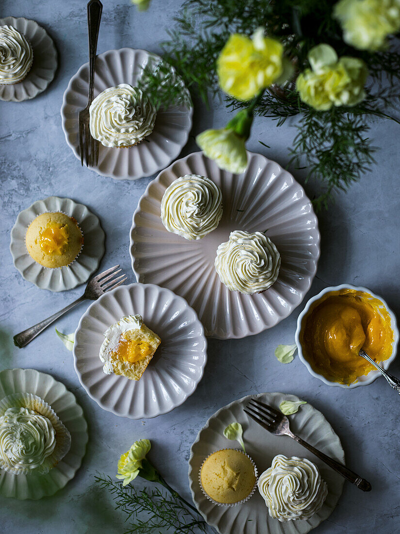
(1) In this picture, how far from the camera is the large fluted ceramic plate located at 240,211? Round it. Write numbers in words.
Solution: Seventy-six centimetres.
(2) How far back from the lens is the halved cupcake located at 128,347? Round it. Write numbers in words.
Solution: Seventy-two centimetres.
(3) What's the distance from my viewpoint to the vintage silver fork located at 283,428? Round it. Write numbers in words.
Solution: Seventy-six centimetres.
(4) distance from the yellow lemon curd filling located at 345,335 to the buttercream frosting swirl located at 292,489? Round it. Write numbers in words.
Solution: Seventeen centimetres.
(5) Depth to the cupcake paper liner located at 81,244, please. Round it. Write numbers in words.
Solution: Seventy-seven centimetres.
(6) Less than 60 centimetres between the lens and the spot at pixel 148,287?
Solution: No.
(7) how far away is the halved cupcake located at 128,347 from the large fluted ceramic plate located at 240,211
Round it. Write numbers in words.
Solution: Nineteen centimetres.
